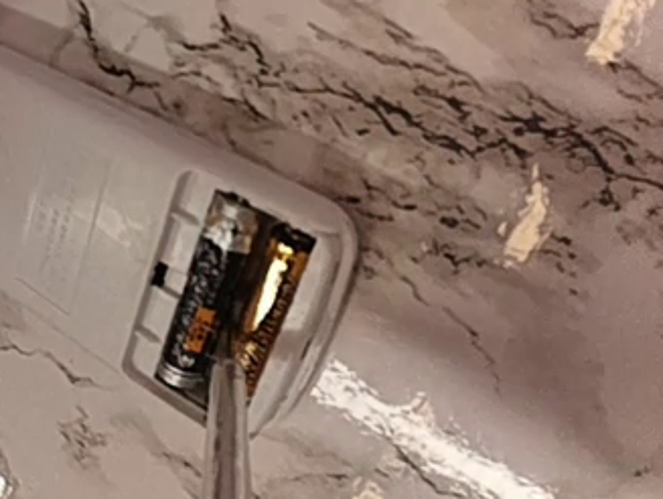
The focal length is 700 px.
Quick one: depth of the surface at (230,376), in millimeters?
Roughly 121 mm.
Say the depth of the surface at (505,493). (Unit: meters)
Roughly 0.134 m.
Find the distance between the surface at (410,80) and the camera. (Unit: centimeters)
Roughly 12.8 cm.
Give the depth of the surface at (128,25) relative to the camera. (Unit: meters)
Roughly 0.147 m.
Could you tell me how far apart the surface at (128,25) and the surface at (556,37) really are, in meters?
Roughly 0.092 m.
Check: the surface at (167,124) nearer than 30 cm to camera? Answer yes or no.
Yes.
